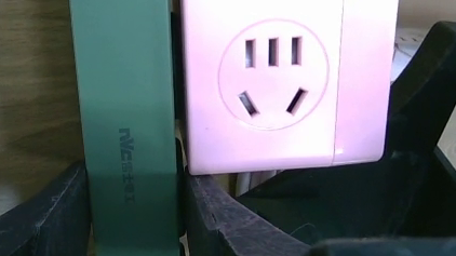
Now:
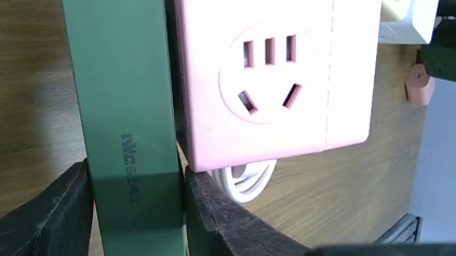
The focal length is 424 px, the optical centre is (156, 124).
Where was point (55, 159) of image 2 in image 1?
hidden
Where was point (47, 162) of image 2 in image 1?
hidden
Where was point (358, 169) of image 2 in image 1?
hidden
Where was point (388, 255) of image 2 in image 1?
on the gripper
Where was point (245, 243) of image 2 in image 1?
on the gripper
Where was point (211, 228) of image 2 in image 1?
on the gripper
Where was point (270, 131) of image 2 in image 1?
moved
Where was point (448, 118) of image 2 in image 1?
out of view
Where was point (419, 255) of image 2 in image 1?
on the gripper
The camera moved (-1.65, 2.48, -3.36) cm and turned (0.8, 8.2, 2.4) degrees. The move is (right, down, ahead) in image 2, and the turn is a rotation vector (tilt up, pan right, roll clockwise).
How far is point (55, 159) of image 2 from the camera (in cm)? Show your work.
In image 1: hidden, so can't triangulate
Depth by eye ≈ 19.9 cm
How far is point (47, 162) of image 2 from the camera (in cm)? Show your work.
In image 1: hidden, so can't triangulate
Depth by eye ≈ 19.6 cm
